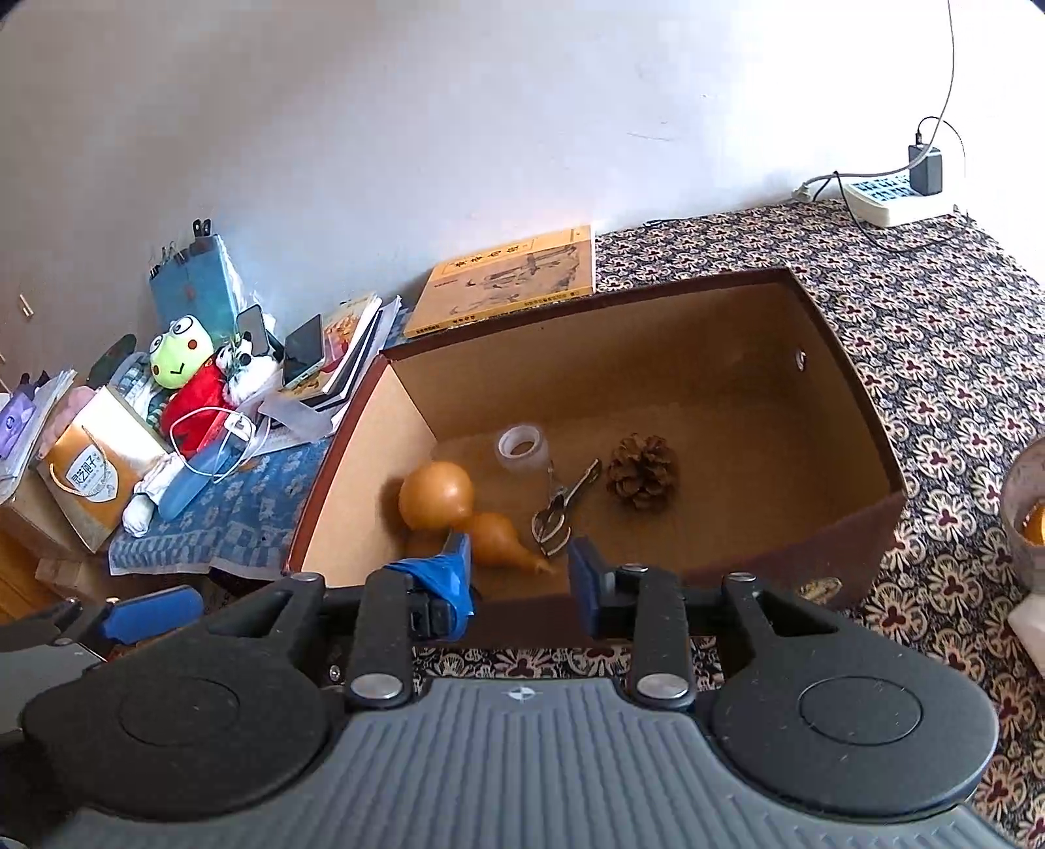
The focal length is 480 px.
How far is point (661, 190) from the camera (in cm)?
58.2
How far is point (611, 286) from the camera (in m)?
0.527
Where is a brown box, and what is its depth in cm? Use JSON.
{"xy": [731, 366], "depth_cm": 33.4}
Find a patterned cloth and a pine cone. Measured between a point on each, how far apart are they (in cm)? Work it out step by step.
Patterned cloth: at (901, 317), depth ≈ 33.9 cm
Pine cone: at (640, 479), depth ≈ 29.6 cm
Difference across the image ≈ 31.0 cm
Depth difference = 33.9 − 29.6 = 4.3 cm
Straight-line distance = √(difference across the image² + depth difference²) = √(31.0² + 4.3²) = 31.3 cm
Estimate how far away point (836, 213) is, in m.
0.494
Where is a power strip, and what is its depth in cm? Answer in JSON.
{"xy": [887, 202], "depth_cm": 42.1}
